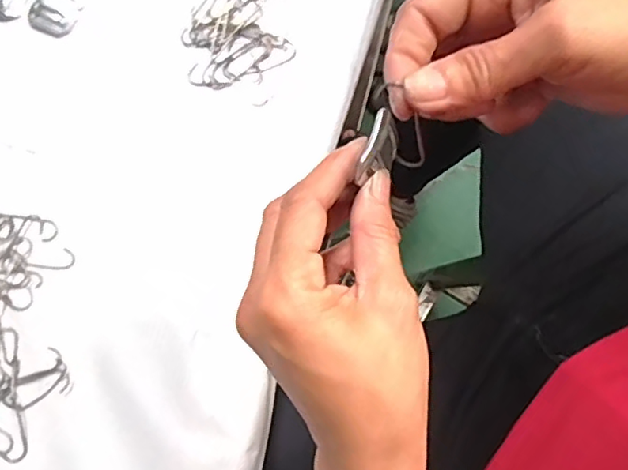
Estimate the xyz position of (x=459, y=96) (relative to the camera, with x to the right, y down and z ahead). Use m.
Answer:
(0.050, -0.048, 0.200)

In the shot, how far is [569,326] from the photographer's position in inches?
15.09

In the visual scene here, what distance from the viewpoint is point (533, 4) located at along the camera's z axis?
197 mm

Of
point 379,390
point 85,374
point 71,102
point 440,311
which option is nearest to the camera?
point 379,390

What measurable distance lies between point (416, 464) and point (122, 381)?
0.21 metres

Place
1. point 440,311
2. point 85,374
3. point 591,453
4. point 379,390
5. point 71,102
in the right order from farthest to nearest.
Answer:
point 440,311 > point 71,102 > point 85,374 > point 591,453 > point 379,390

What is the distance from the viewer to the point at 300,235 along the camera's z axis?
21.2 cm

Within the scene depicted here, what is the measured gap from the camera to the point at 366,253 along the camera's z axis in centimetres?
22.8

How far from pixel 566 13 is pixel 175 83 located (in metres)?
0.28

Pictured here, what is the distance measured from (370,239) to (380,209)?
14mm

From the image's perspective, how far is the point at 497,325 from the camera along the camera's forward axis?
42.1 centimetres

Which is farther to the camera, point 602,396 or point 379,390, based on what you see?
point 602,396

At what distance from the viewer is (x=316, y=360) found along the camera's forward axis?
203mm

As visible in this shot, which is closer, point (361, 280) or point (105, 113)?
point (361, 280)

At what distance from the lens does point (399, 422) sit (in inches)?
8.31

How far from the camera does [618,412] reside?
0.977ft

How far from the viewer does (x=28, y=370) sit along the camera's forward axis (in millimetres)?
370

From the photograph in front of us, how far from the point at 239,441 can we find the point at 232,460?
0.46 inches

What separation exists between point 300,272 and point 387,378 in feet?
0.16

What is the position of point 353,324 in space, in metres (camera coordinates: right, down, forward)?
(0.015, 0.032, 0.210)

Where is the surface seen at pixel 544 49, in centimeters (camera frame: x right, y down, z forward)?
(7.4, -6.0, 18.4)

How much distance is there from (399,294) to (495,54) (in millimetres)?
92

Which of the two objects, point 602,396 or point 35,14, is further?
point 35,14
